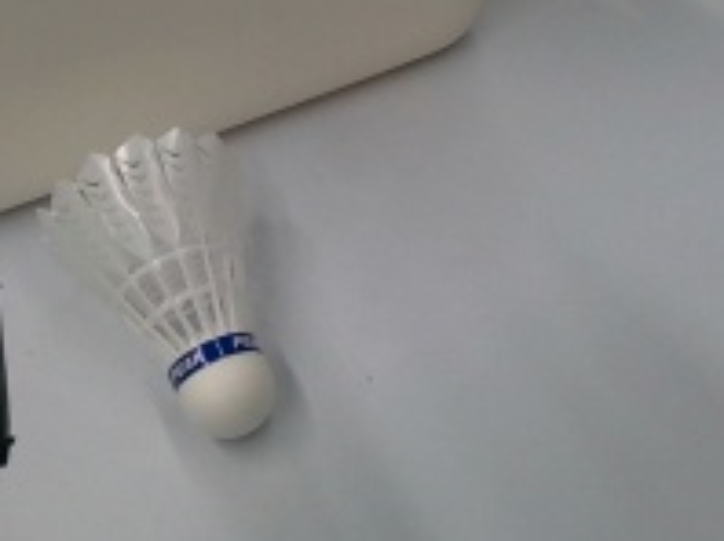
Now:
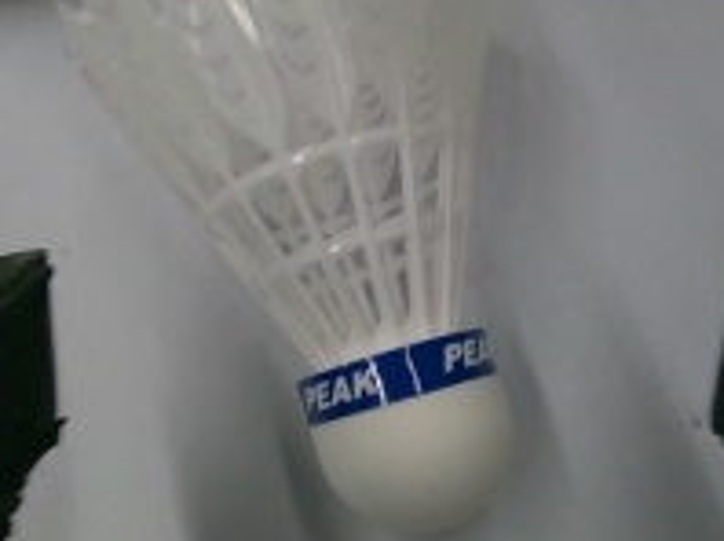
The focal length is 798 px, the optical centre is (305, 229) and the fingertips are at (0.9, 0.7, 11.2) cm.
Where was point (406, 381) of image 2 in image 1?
[216, 352]
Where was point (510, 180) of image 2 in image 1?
[273, 282]
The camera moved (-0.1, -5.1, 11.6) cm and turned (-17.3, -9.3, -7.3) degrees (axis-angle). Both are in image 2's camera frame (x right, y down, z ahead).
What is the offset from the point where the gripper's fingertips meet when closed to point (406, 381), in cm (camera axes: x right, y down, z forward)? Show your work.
Same point in image 1: (216, 352)
Lens distortion: small
Without the rotation = (216, 352) rotated by (17.3, 9.3, 7.3) degrees = (347, 105)
Disparity in y = 105 - 381 = -276 px
Pixels from centre = 105 - 229 = -124 px
Depth = (focal length * move down - pixels from centre * move ahead) / disparity = (798 * (-5.1) - (-124) * 11.6) / (-276) = (-4069.8 - (-1438.4)) / (-276) = -2631.4 / (-276) = 9.5 cm
Right of the camera = (x - centre x) * depth / focal length = (406 - 305) * 9.5 / 798 = 1.2 cm
Down from the camera = (y - centre y) * depth / focal length = (381 - 229) * 9.5 / 798 = 1.8 cm
Offset = (right, down, depth) - fingertips = (1.2, 1.8, 9.5) - (0.9, 0.7, 11.2) = (0.3, 1.1, -1.7) cm
Between the fingers? yes
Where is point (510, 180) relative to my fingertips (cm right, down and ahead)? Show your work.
Same point in image 1: (273, 282)
Lens distortion: small
Without the rotation = (273, 282) rotated by (17.3, 9.3, 7.3) degrees = (414, 41)
Disparity in y = 41 - 180 = -139 px
Pixels from centre = 41 - 229 = -188 px
Depth = (focal length * move down - pixels from centre * move ahead) / disparity = (798 * (-5.1) - (-188) * 11.6) / (-139) = (-4069.8 - (-2180.8)) / (-139) = -1889 / (-139) = 13.6 cm
Right of the camera = (x - centre x) * depth / focal length = (510 - 305) * 13.6 / 798 = 3.5 cm
Down from the camera = (y - centre y) * depth / focal length = (180 - 229) * 13.6 / 798 = -0.8 cm
Offset = (right, down, depth) - fingertips = (3.5, -0.8, 13.6) - (0.9, 0.7, 11.2) = (2.6, -1.5, 2.4) cm
Between the fingers? no
